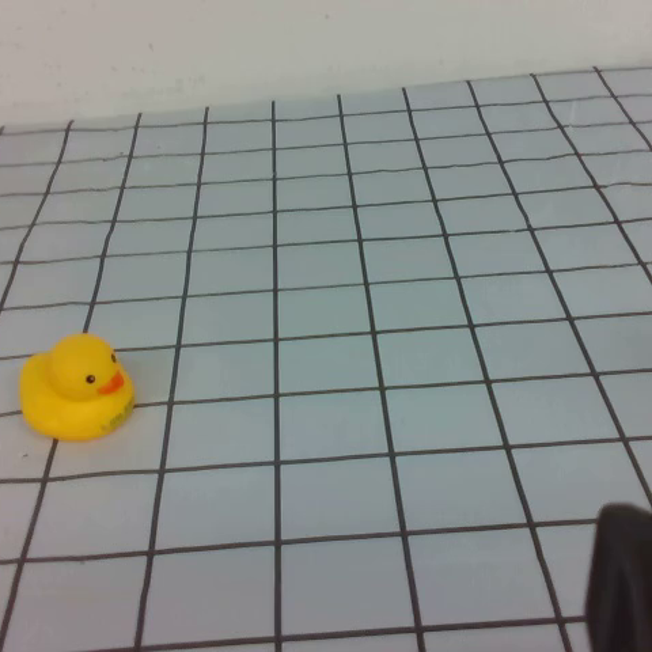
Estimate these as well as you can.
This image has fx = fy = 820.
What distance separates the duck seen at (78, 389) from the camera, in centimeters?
Around 31.8 cm.
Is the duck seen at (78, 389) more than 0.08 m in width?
no
